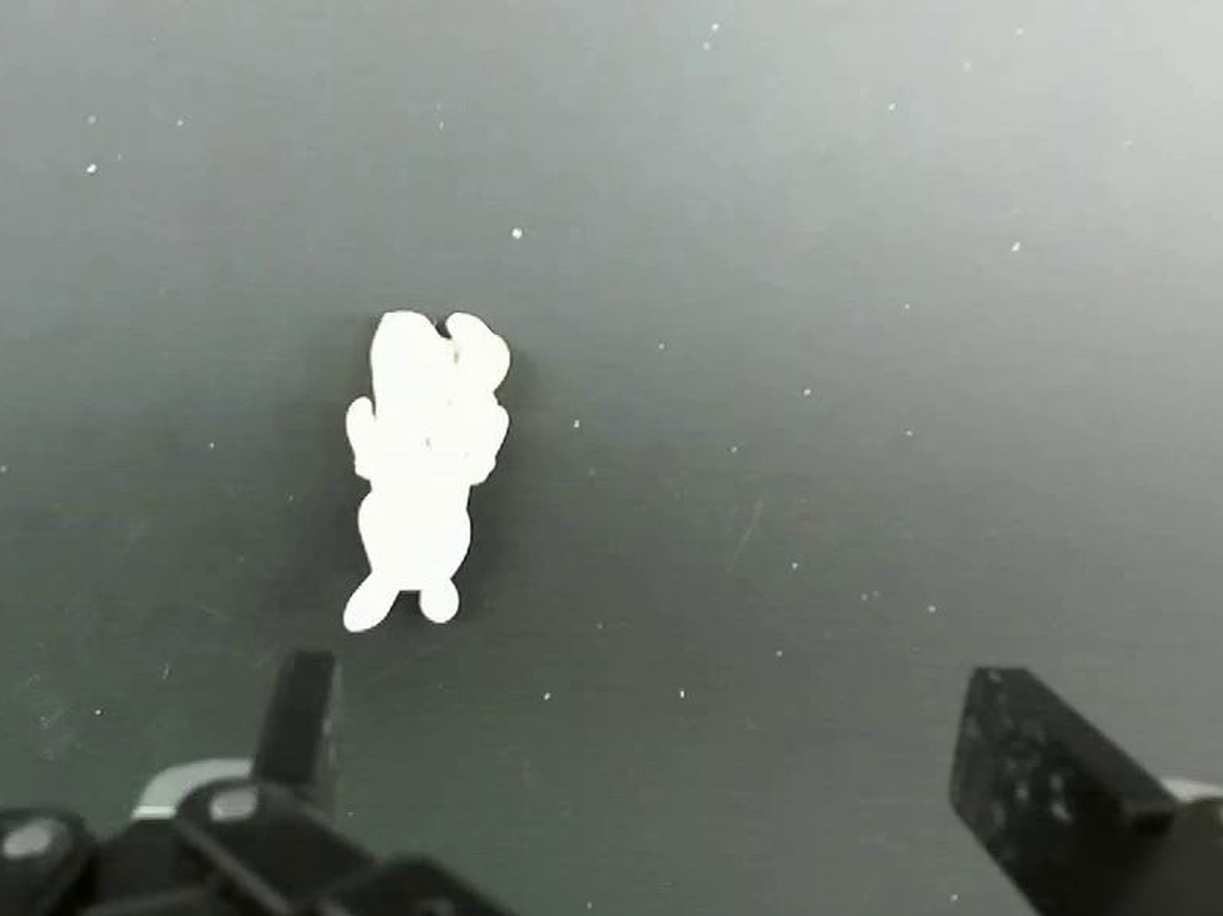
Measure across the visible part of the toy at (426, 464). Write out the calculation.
Actual span ~ 9.4 cm
Opposite edges: (425, 617), (428, 320)
Span in pixels = sqrt((428 - 425)**2 + (617 - 320)**2) = 297 px
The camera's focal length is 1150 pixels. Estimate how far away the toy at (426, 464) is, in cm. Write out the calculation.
Distance from the camera = focal length * actual span / span in pixels = 1150 * 9.4 / 297 = 36.4 cm
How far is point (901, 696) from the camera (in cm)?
39.7
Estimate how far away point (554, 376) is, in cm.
35.4
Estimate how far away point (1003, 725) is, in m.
0.15
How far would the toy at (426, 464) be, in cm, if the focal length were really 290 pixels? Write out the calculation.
Distance from the camera = focal length * actual span / span in pixels = 290 * 9.4 / 297 = 9.2 cm
